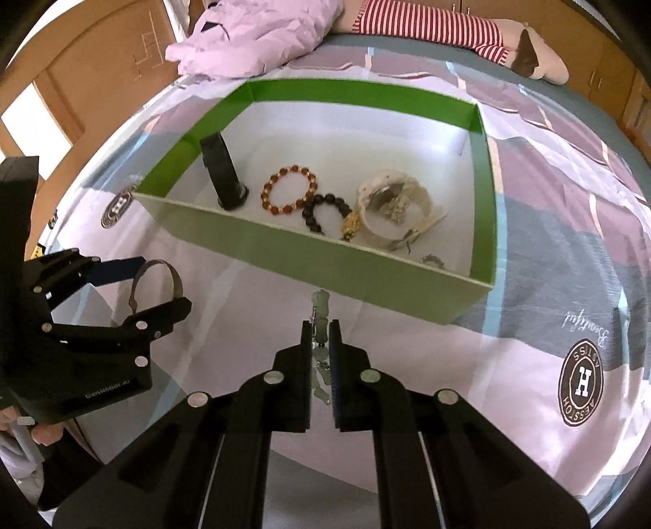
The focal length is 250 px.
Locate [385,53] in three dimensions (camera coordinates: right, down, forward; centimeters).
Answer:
(15.1, -50.1, 42.1)

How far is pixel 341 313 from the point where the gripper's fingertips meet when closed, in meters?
0.05

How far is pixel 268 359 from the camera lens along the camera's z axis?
0.17 meters

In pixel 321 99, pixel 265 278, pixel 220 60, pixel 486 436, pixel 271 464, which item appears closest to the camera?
pixel 486 436

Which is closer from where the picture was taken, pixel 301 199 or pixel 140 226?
pixel 301 199

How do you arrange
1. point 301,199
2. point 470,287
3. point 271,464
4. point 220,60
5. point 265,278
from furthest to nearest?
point 220,60, point 301,199, point 265,278, point 271,464, point 470,287

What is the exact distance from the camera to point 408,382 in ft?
0.48

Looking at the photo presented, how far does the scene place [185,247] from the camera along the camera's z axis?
22.2 centimetres

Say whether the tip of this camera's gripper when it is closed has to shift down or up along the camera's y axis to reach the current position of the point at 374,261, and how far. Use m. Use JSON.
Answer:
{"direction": "up", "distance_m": 0.038}

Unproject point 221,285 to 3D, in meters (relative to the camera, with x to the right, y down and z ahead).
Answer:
(-0.083, 0.017, 0.198)

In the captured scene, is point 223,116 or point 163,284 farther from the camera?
point 223,116

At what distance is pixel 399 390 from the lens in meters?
0.07

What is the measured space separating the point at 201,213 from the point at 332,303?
11.1 cm

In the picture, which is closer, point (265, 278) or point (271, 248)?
point (271, 248)

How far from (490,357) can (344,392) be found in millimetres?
136

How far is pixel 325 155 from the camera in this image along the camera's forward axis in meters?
0.26

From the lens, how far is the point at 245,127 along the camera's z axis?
283mm

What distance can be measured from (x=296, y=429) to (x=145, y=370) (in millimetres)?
83

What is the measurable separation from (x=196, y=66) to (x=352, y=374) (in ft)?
2.19

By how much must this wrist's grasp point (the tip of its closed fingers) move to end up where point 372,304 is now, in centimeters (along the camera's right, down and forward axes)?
(3.5, -0.8, 4.6)

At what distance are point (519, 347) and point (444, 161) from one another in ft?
0.66

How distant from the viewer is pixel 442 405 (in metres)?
0.06

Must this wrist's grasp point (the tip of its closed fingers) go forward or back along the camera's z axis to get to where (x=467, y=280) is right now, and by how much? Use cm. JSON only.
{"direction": "back", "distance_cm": 2.7}

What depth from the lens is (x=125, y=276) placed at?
0.16 metres

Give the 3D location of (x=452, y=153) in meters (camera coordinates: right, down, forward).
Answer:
(0.149, -0.128, 0.238)

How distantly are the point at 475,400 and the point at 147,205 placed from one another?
0.30 metres

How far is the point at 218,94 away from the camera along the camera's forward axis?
406 millimetres
